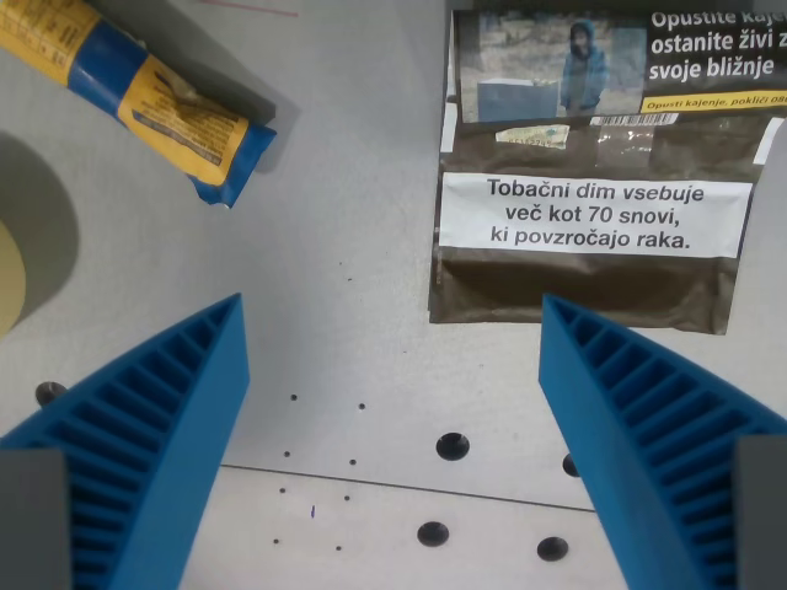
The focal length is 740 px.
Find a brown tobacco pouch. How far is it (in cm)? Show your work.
Position in the image: (590, 172)
Endpoints: (442, 157), (760, 170)
Apparent size = √((760 - 442)² + (170 - 157)²) = 318 px
True size ≈ 14.2 cm
Distance from the camera = focal length · true size / apparent size = 740 · 14.2 / 318 = 33.0 cm
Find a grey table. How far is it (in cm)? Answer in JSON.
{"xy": [357, 246], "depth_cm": 35.3}
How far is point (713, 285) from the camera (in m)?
0.356
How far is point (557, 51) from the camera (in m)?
0.287
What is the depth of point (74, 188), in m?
0.340
